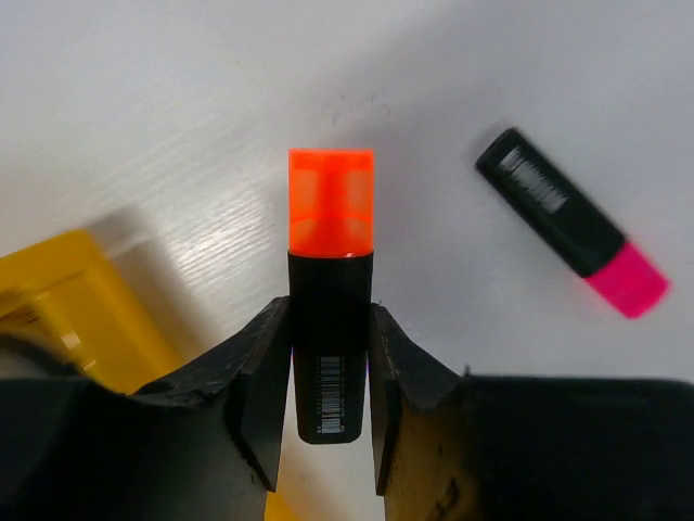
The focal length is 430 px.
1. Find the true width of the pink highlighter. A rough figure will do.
About 1 inch.
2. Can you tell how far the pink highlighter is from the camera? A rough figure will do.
About 8 inches.
